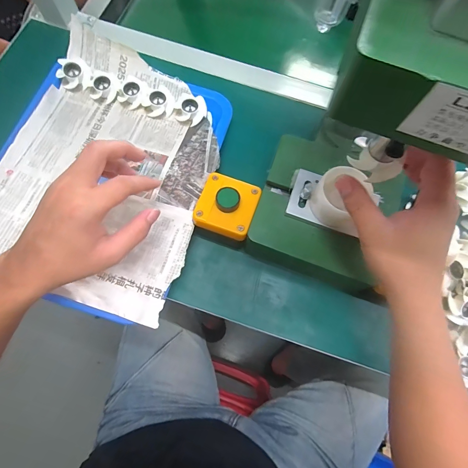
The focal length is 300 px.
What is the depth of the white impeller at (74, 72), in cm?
41.9
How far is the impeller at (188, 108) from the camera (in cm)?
41.8
